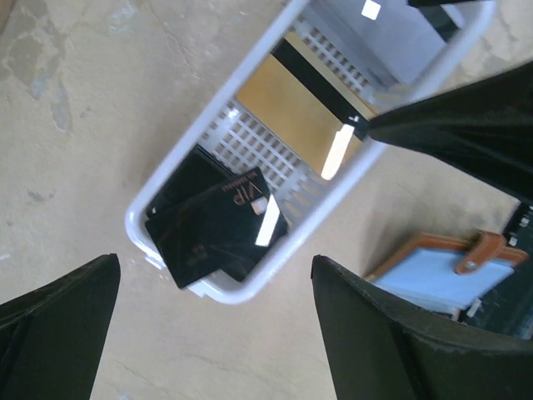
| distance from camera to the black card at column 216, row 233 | 9.5 in |
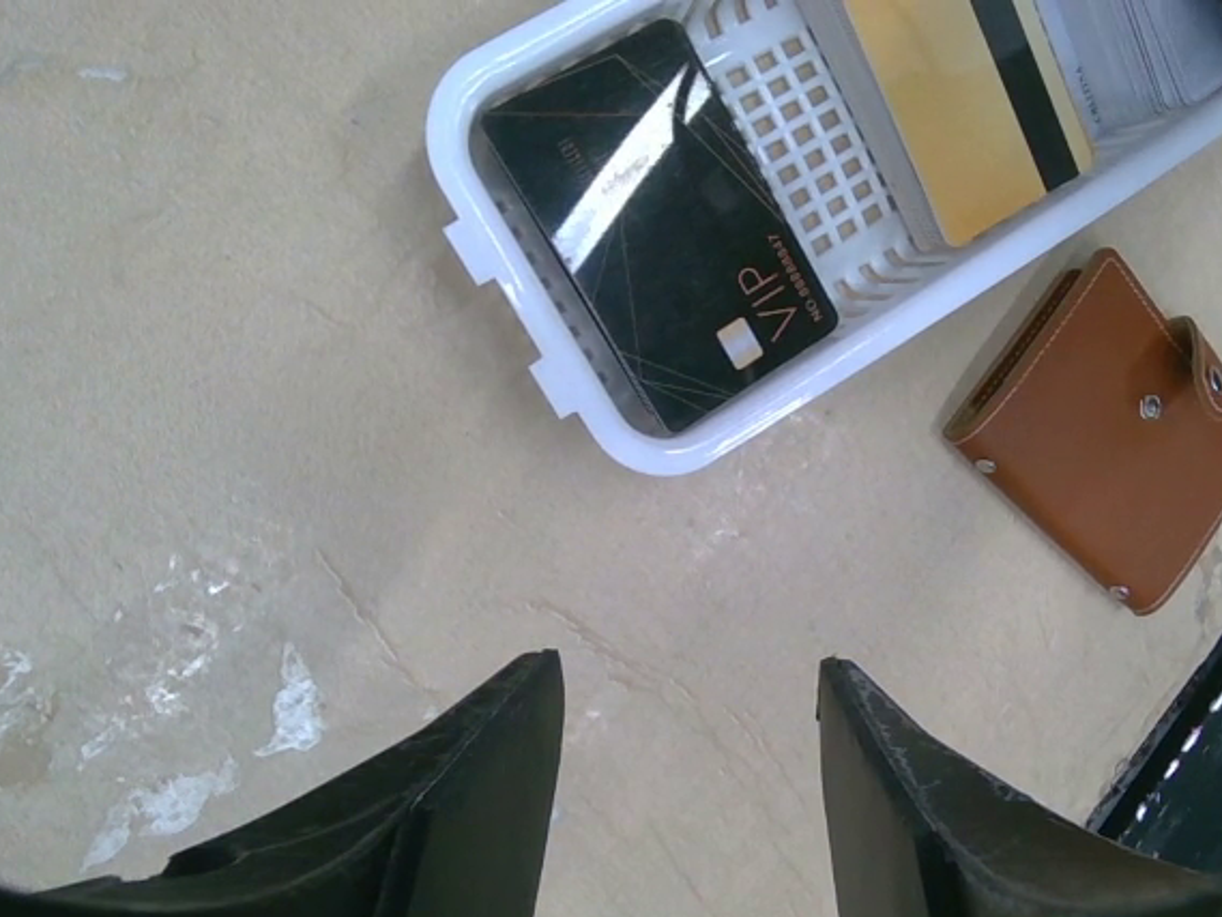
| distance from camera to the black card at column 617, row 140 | 8.5 in |
